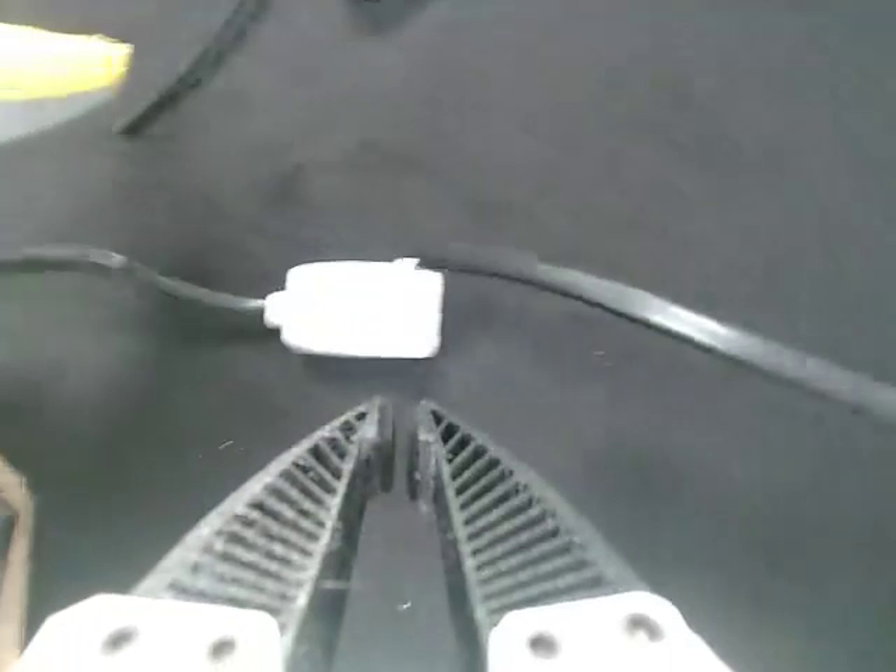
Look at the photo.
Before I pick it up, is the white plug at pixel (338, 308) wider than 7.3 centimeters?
Nope.
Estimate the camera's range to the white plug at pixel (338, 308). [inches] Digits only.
8.2
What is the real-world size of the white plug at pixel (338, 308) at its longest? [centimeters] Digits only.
5.9
